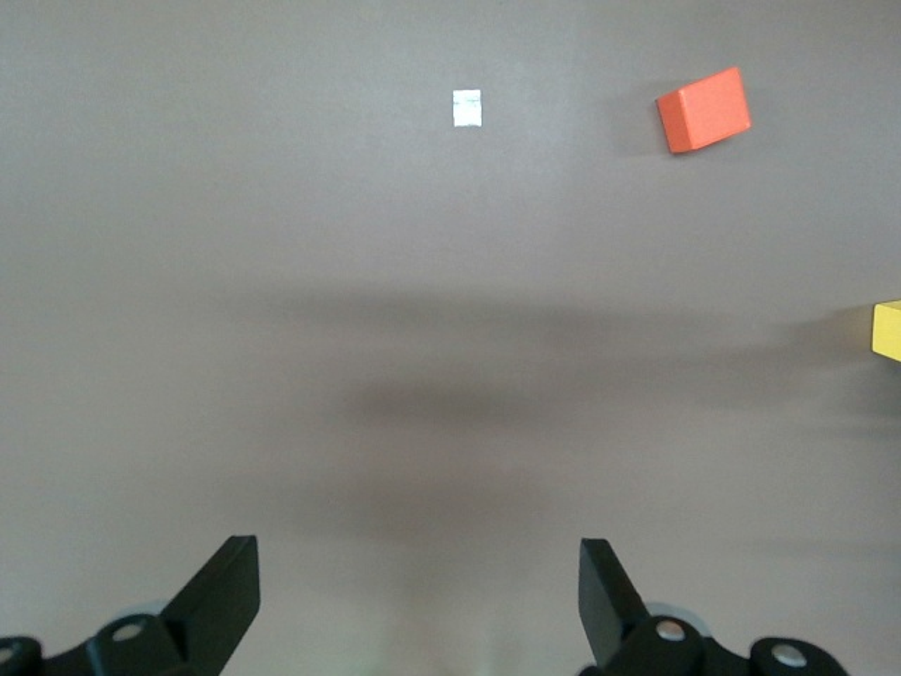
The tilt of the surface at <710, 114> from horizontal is 2°.
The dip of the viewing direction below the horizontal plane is 75°.
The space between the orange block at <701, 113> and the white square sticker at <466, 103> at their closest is 5.9 inches.
